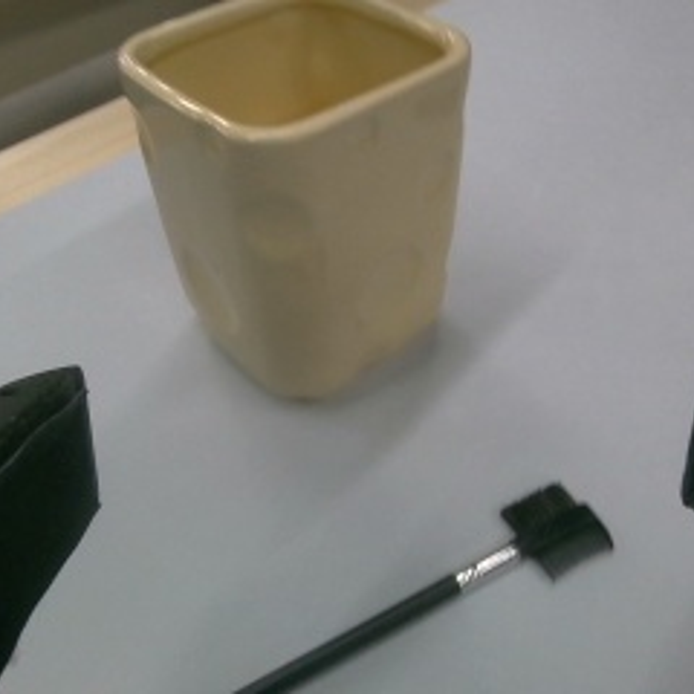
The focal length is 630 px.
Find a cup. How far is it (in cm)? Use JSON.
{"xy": [305, 186], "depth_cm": 15.4}
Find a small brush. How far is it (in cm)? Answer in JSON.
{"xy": [464, 576], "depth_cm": 18.3}
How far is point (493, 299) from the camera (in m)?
0.26
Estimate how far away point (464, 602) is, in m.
0.18
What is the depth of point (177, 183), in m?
0.18
